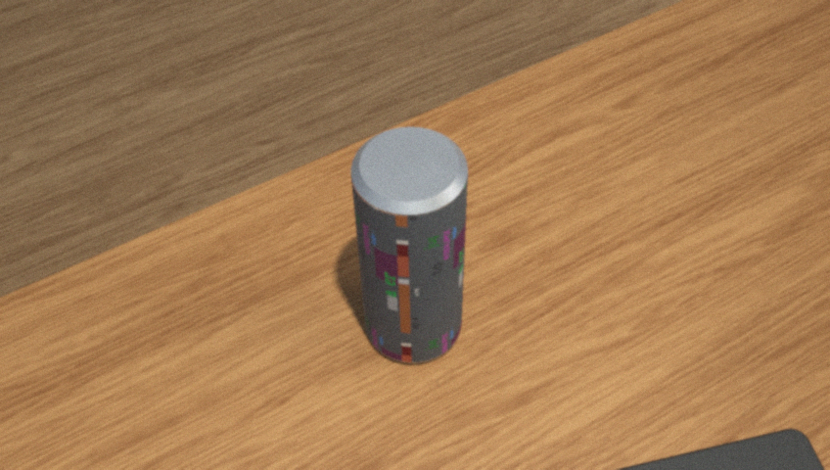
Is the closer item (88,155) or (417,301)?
(417,301)

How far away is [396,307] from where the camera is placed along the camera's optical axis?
19.89 inches

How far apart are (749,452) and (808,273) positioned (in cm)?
13.2

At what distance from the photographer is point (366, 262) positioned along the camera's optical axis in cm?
49.2

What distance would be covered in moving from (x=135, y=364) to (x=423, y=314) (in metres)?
0.164

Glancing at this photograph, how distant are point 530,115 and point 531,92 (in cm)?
2.1

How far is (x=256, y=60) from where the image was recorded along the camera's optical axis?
1744 millimetres

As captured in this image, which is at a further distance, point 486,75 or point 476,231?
point 486,75

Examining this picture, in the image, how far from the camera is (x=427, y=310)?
0.507 m

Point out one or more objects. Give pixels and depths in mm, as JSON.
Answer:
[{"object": "can", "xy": [411, 241], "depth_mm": 461}]

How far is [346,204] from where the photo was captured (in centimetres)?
61.9

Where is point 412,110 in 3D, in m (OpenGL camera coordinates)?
(-0.004, 0.204, -1.666)

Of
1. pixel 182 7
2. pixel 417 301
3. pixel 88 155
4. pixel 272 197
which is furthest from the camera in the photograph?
pixel 182 7

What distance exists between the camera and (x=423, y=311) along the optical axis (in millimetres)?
507

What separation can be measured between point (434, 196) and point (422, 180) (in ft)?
0.034

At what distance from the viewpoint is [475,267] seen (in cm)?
58.8

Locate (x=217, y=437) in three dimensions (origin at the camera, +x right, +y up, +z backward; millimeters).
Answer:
(-101, -104, -525)

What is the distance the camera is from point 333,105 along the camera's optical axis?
167.5 cm
